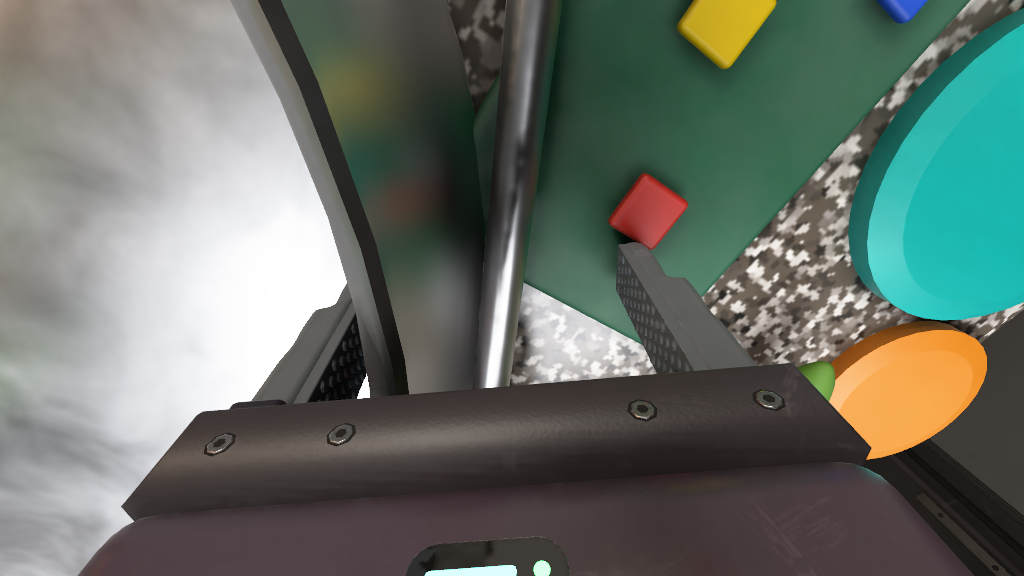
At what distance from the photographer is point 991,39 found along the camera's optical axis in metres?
0.14

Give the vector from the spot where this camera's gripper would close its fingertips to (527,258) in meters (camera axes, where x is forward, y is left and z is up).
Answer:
(0.001, -0.010, 0.007)

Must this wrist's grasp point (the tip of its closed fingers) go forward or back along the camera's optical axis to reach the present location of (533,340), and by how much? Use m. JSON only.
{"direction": "forward", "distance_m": 0.032}

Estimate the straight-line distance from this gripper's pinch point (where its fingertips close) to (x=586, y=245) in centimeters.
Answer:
3.5

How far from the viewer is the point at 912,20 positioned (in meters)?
0.14

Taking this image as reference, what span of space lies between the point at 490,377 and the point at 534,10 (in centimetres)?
12.6

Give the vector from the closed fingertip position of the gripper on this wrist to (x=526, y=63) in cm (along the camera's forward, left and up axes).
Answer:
(-4.4, -0.8, 5.9)

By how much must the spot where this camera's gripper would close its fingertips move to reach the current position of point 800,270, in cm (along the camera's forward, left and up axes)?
(2.6, -13.4, 0.4)

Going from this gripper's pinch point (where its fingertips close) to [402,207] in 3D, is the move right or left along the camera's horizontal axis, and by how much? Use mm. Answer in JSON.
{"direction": "left", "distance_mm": 24}

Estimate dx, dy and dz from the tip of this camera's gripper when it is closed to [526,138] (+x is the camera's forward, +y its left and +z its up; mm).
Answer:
(-35, -8, 42)

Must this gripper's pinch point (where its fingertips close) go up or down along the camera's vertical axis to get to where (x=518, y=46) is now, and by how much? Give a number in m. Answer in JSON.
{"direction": "up", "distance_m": 0.063}

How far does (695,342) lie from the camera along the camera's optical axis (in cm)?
10.3

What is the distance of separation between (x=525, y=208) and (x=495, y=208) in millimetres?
10

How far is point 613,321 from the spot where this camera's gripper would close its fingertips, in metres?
0.06

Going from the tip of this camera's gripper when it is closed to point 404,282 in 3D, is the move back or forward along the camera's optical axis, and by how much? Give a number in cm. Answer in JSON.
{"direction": "back", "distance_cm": 5.1}

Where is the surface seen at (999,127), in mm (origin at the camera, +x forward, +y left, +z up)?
(152, -176, 58)

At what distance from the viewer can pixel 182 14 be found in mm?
120

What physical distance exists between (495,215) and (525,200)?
0.037ft

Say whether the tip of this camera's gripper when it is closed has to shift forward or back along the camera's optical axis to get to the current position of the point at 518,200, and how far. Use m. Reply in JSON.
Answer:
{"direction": "back", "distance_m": 0.026}

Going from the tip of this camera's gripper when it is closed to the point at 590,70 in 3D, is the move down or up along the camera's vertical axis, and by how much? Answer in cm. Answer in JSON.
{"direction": "up", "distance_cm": 6.6}
